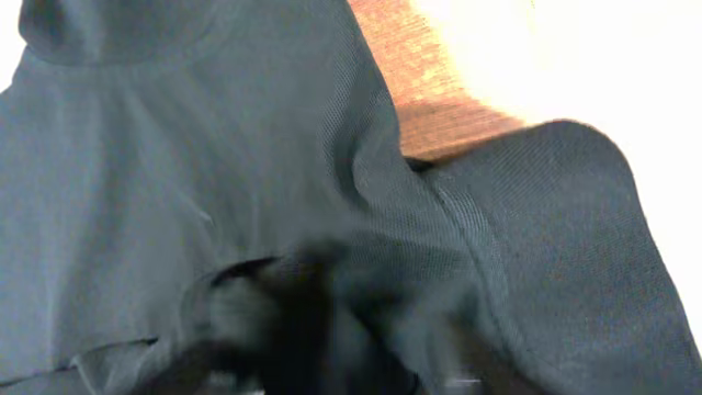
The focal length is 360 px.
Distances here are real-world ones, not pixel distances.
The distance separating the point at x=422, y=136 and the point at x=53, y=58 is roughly 22.8 centimeters.
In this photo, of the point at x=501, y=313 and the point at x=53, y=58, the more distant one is the point at x=53, y=58.
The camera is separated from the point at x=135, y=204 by 20.6 centimeters.
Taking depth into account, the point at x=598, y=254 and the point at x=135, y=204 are 22.8 centimeters apart.
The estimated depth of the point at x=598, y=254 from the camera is 12.6 centimeters.
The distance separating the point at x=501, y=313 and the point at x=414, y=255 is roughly 3.8 centimeters.
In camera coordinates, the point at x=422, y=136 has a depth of 14.9 centimeters.
